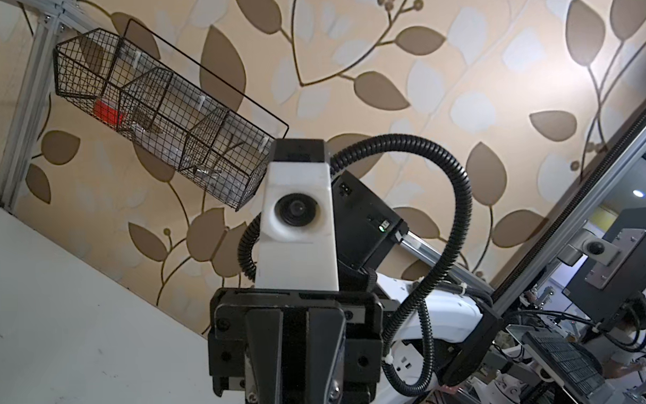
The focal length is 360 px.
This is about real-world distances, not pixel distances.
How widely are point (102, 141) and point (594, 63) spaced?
0.949 metres

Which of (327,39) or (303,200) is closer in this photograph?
(303,200)

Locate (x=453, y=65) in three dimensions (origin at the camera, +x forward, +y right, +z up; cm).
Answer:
(69.2, 23.0, 22.5)

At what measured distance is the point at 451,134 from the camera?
71.3cm

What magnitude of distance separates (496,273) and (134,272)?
80.5cm

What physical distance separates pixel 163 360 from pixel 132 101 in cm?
45.0

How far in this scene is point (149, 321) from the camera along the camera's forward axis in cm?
68.2

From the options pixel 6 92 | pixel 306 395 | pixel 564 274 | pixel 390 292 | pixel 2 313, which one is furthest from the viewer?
pixel 564 274

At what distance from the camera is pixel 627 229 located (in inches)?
27.66

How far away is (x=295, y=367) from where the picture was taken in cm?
16.6

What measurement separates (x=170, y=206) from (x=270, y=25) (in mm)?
403

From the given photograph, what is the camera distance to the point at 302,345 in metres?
0.175

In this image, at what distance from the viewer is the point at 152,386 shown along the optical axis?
22.20 inches

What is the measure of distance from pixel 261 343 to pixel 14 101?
2.760 ft

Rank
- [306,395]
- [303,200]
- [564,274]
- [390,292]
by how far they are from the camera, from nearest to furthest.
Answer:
[306,395] < [303,200] < [390,292] < [564,274]

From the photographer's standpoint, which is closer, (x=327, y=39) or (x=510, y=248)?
(x=327, y=39)

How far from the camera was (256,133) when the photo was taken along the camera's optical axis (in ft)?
2.275

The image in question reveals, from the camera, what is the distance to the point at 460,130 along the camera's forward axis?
2.335 feet

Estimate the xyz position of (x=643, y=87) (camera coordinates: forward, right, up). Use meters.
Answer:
(0.689, 0.544, 0.177)

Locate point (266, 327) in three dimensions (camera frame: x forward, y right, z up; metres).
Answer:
(0.167, -0.028, -0.058)

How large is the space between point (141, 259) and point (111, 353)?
256 mm

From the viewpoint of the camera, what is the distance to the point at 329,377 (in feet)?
0.498

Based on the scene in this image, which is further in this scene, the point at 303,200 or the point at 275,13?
the point at 275,13
